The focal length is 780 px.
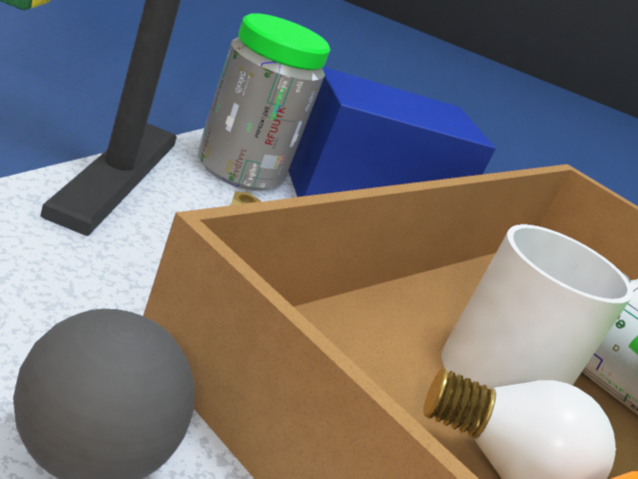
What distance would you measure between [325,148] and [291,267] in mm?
151

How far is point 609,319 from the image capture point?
409 millimetres

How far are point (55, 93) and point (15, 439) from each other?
0.35 meters

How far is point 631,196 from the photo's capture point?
91.1 centimetres

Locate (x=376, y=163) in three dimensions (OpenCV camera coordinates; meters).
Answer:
(0.041, -0.054, 0.565)

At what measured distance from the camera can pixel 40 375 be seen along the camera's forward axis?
265mm

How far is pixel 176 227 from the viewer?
345mm

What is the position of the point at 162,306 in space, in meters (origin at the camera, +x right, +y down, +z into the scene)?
(-0.073, 0.031, 0.358)

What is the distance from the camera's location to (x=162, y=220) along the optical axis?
48.5 cm

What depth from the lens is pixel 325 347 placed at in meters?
0.30

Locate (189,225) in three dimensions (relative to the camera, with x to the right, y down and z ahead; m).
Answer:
(-0.057, -0.006, 0.338)

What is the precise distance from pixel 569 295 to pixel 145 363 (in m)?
0.23

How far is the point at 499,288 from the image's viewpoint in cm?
41.9

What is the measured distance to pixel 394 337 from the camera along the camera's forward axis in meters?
0.46

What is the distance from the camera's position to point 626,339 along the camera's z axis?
46.2cm

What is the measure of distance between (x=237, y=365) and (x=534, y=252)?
21.3 cm

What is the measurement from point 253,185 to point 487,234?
178mm

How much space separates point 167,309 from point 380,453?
0.13m
